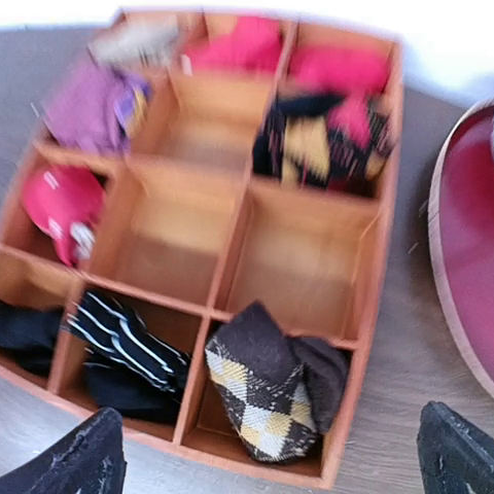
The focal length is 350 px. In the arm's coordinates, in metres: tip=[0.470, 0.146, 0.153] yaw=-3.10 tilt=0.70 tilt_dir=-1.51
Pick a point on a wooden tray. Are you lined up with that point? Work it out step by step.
Wooden tray: at (199, 237)
Going straight down, the gripper lands at: (275, 393)
Gap right in the image ≈ -0.056 m
Gap up in the image ≈ 0.107 m
Image right, in the arm's axes = (cos(yaw), sin(yaw)) = (cos(-3.10), sin(-3.10)) = (-0.999, -0.042)
Image up, in the arm's axes = (-sin(yaw), cos(yaw)) = (0.042, -0.999)
Move = gap right × image right + gap up × image up = -0.056 × (-0.999, -0.042) + 0.107 × (0.042, -0.999) = (0.060, -0.105) m
Target = tip + move = (0.470, 0.146) + (0.060, -0.105) = (0.530, 0.041) m
Length of the move = √(0.060² + (-0.105)²) = 0.121 m
Lined up (within 0.02 m)? 0.121 ≥ 0.02, so no
